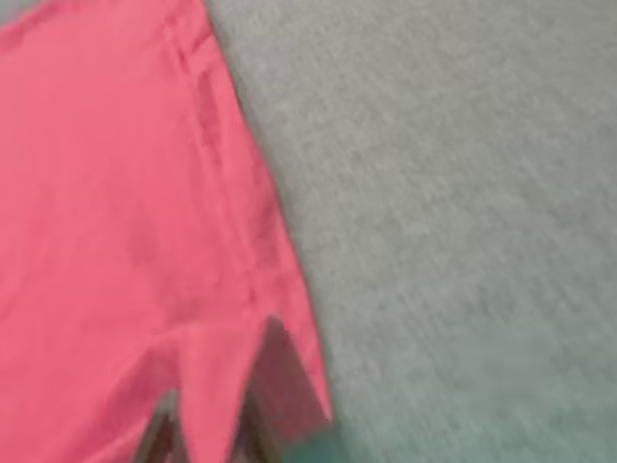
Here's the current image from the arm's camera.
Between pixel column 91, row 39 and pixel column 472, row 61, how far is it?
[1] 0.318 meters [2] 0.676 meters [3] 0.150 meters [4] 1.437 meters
3
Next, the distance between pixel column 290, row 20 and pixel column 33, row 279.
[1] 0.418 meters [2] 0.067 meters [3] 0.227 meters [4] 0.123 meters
4
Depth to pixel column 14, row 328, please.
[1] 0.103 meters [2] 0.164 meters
2
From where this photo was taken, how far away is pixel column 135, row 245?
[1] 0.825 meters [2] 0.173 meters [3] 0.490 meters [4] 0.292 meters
2
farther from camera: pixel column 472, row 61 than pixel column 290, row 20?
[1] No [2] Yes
1
